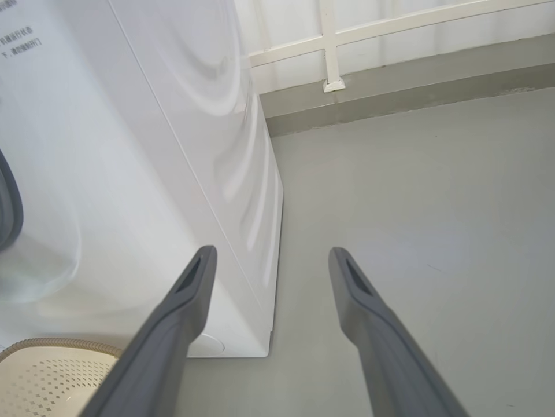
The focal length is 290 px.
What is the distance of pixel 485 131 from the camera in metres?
0.72

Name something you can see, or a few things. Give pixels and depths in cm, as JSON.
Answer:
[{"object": "white railing", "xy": [328, 46], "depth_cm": 83.2}, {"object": "machine", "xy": [154, 145], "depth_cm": 19.9}]

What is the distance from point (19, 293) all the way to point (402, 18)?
104.8cm

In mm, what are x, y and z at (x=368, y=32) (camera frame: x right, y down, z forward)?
(262, -504, 813)

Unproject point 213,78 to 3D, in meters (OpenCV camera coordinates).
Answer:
(-0.073, -0.150, 0.323)

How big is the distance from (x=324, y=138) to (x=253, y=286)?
2.052 feet

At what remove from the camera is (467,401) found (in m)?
0.33

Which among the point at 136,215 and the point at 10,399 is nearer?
the point at 136,215

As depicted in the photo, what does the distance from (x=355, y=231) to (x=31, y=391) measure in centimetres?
61.4

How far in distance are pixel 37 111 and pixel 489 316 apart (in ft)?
1.77

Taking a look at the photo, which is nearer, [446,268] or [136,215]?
[136,215]

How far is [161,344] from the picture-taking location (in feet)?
0.21

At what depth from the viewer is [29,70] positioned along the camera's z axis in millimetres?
149

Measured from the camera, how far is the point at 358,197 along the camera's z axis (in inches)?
25.48

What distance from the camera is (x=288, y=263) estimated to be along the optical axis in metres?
0.55

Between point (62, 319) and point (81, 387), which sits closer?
point (62, 319)

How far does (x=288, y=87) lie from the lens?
966mm

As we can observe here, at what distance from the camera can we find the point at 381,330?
6.9 centimetres
